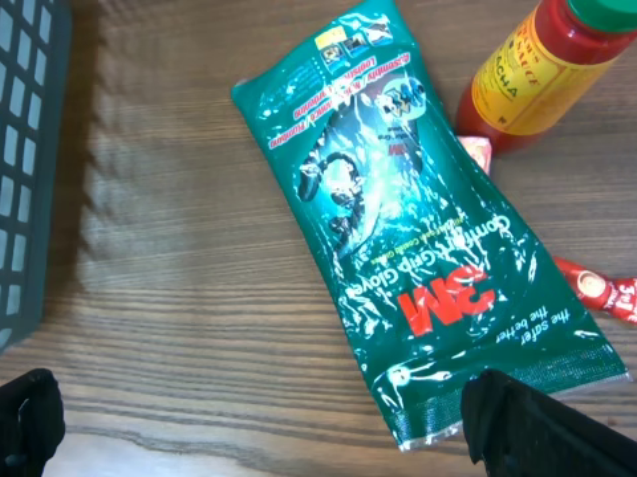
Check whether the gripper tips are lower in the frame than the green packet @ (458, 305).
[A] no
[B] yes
[B]
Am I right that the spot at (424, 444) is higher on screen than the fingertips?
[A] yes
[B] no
[B]
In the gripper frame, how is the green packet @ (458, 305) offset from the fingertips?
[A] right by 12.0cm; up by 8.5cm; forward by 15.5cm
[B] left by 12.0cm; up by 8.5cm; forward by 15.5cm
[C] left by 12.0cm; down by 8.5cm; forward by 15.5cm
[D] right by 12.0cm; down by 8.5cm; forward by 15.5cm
[D]
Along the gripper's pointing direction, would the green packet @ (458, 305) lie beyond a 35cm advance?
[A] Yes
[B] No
[B]
